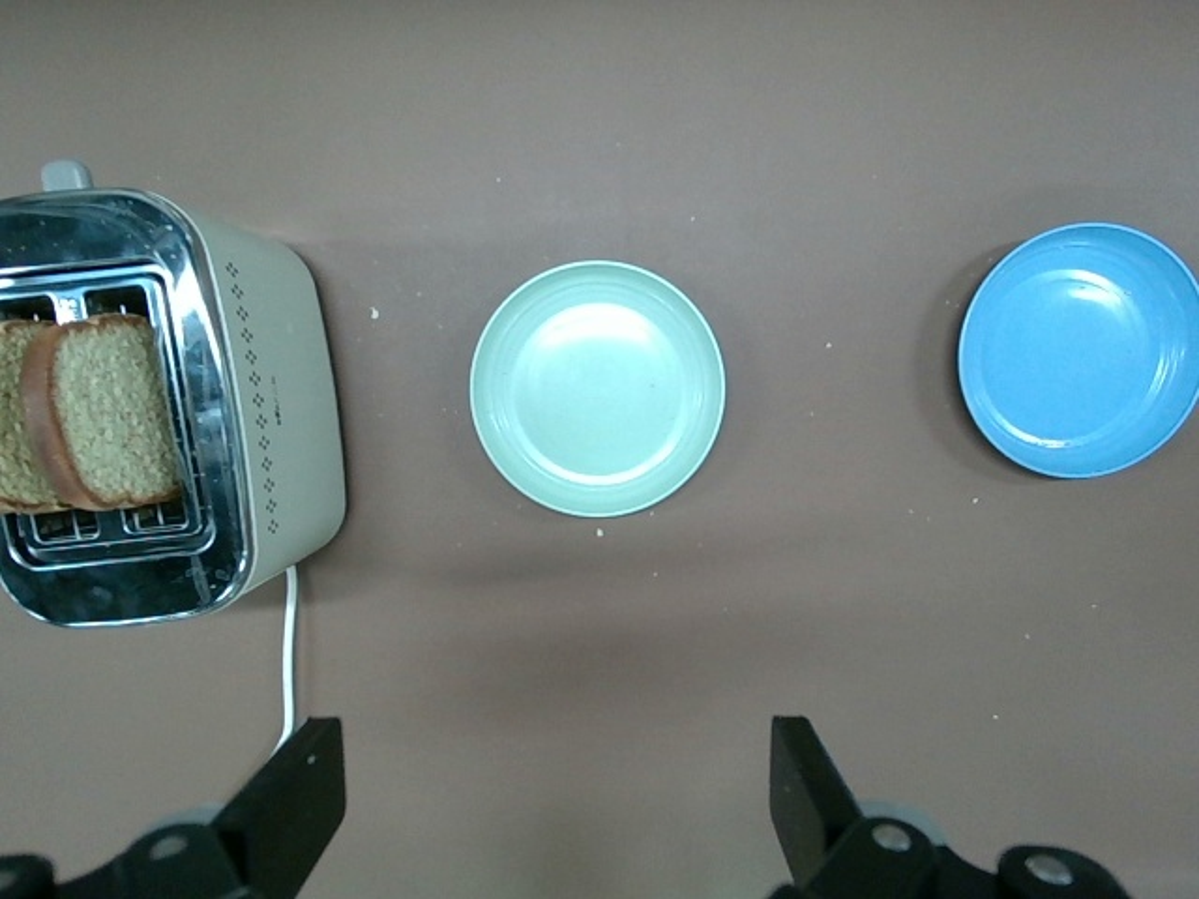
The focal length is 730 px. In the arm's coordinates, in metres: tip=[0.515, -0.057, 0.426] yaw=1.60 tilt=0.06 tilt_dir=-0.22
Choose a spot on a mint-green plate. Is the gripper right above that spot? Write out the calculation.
Mint-green plate: at (596, 373)
Going straight down, the gripper lands at: (601, 458)
Gap right in the picture ≈ -0.002 m
Gap up in the picture ≈ 0.068 m
Picture right, in the arm's axes = (cos(yaw), sin(yaw)) = (cos(1.60), sin(1.60)) = (-0.029, 1.000)
Picture up, in the arm's axes = (-sin(yaw), cos(yaw)) = (-1.000, -0.029)
Move = gap right × picture right + gap up × picture up = -0.002 × (-0.029, 1.000) + 0.068 × (-1.000, -0.029) = (-0.068, -0.004) m
New position = tip + move = (0.515, -0.057) + (-0.068, -0.004) = (0.447, -0.061) m
Length of the move = √((-0.068)² + (-0.004)²) = 0.068 m
Lined up (within 0.02 m)? 0.068 ≥ 0.02, so no
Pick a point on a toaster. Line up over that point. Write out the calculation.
Toaster: at (227, 298)
Going straight down, the gripper lands at: (601, 458)
Gap right in the picture ≈ -0.215 m
Gap up in the picture ≈ 0.120 m
Picture right, in the arm's axes = (cos(yaw), sin(yaw)) = (cos(1.60), sin(1.60)) = (-0.029, 1.000)
Picture up, in the arm's axes = (-sin(yaw), cos(yaw)) = (-1.000, -0.029)
Move = gap right × picture right + gap up × picture up = -0.215 × (-0.029, 1.000) + 0.120 × (-1.000, -0.029) = (-0.114, -0.218) m
New position = tip + move = (0.515, -0.057) + (-0.114, -0.218) = (0.401, -0.275) m
Length of the move = √((-0.114)² + (-0.218)²) = 0.246 m
Lined up before the move (within 0.02 m)? 0.246 ≥ 0.02, so no
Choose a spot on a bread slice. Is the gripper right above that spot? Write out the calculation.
Bread slice: at (98, 416)
Going straight down, the gripper lands at: (601, 458)
Gap right in the picture ≈ -0.263 m
Gap up in the picture ≈ 0.056 m
Picture right, in the arm's axes = (cos(yaw), sin(yaw)) = (cos(1.60), sin(1.60)) = (-0.029, 1.000)
Picture up, in the arm's axes = (-sin(yaw), cos(yaw)) = (-1.000, -0.029)
Move = gap right × picture right + gap up × picture up = -0.263 × (-0.029, 1.000) + 0.056 × (-1.000, -0.029) = (-0.048, -0.265) m
New position = tip + move = (0.515, -0.057) + (-0.048, -0.265) = (0.467, -0.322) m
Length of the move = √((-0.048)² + (-0.265)²) = 0.269 m
Lined up (within 0.02 m)? 0.269 ≥ 0.02, so no
